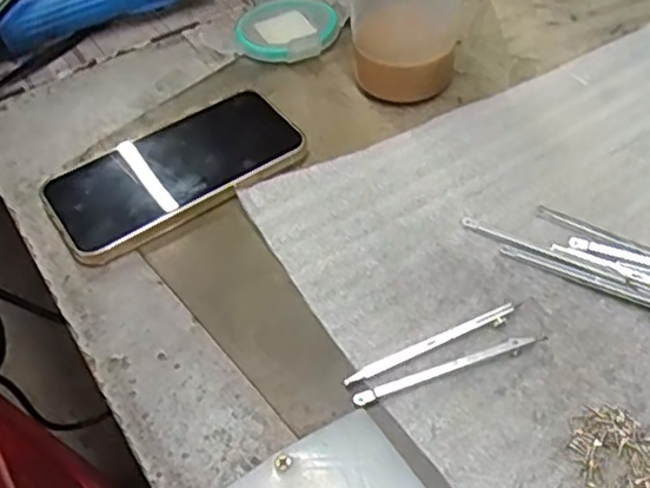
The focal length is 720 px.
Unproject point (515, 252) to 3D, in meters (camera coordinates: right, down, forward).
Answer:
(0.101, 0.005, 0.375)

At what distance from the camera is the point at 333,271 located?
1.234ft

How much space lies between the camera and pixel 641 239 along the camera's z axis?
0.37 meters

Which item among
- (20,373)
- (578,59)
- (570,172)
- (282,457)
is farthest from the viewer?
(20,373)

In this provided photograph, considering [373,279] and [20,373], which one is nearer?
[373,279]

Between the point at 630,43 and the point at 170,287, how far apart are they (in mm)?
340

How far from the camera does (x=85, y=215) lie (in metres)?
0.40

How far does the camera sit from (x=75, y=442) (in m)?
0.98

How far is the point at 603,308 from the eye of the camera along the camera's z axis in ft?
1.15

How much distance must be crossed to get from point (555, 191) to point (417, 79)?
11.0cm

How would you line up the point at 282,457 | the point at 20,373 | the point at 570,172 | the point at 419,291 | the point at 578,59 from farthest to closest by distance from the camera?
1. the point at 20,373
2. the point at 578,59
3. the point at 570,172
4. the point at 419,291
5. the point at 282,457

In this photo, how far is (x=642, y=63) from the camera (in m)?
0.46

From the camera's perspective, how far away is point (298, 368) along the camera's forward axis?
0.34 m

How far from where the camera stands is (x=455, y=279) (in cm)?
36.8

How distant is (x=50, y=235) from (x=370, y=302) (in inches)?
7.29

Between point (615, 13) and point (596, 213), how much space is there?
19.0cm

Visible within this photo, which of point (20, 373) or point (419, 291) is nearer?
point (419, 291)

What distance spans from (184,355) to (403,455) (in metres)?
0.12

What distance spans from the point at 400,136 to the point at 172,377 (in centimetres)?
19.4

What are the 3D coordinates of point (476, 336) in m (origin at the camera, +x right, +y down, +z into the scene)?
(0.073, 0.045, 0.344)

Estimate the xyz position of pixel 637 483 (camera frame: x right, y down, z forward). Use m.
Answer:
(0.131, 0.100, 0.295)

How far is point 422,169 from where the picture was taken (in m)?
0.42
